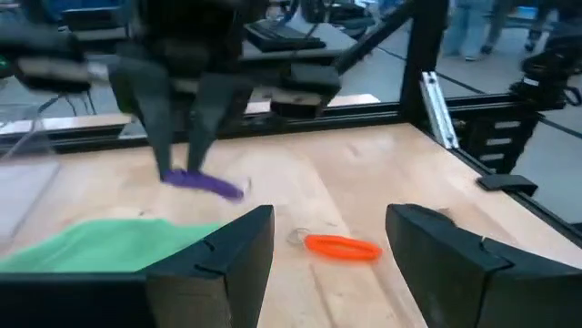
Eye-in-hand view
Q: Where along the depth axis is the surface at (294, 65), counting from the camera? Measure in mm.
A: 195mm
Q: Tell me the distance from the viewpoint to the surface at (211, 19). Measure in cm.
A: 17.9cm
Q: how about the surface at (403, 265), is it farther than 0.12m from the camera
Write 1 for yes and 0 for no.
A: 0
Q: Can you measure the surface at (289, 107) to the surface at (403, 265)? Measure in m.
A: 0.147m
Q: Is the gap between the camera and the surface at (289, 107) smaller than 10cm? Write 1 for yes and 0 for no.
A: 0
